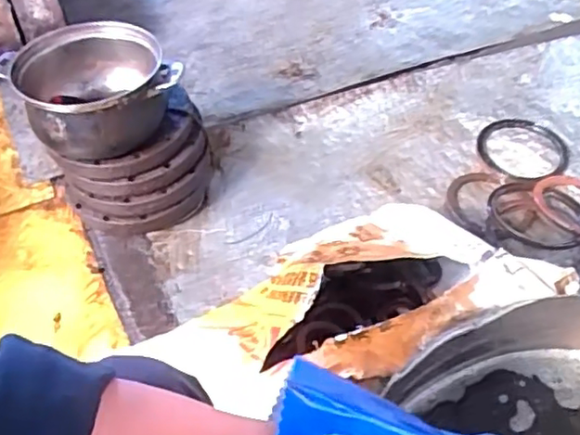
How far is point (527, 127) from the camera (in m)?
1.168
